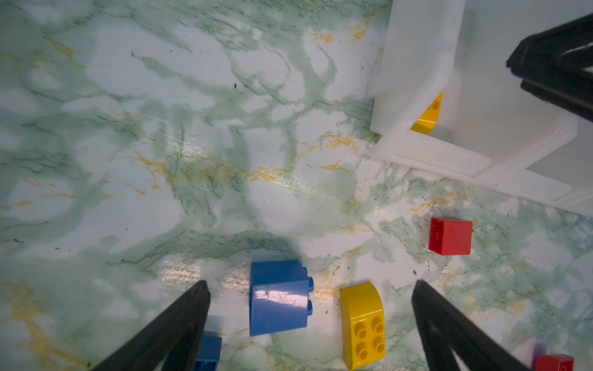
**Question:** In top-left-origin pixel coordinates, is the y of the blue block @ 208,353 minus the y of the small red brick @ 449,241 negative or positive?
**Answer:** positive

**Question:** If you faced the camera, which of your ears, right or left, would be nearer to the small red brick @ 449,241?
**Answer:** left

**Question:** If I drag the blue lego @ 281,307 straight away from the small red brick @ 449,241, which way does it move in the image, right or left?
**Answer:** left

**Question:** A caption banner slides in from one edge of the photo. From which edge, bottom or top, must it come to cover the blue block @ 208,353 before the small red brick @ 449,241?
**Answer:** bottom

